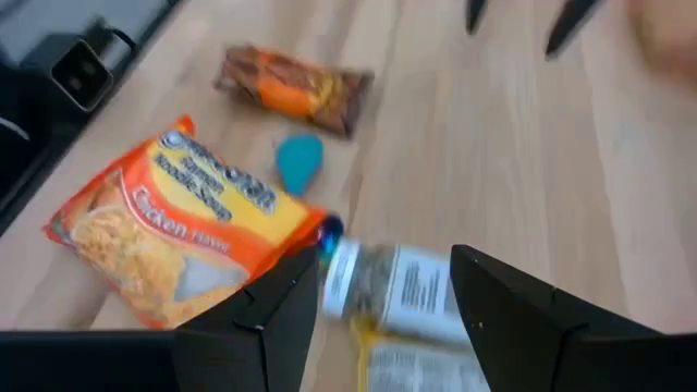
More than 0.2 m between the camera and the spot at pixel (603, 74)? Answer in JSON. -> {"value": true}
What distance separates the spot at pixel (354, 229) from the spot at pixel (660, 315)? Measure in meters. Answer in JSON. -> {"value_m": 0.207}
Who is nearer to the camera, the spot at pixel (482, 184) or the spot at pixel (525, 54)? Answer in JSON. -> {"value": "spot at pixel (482, 184)"}
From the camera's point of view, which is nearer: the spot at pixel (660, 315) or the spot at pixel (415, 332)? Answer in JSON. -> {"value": "spot at pixel (415, 332)"}
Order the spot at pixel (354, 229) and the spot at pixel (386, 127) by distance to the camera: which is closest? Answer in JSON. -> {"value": "spot at pixel (354, 229)"}
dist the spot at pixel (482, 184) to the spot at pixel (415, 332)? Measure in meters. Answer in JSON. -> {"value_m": 0.140}
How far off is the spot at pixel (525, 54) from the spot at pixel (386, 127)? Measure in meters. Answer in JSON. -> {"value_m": 0.176}
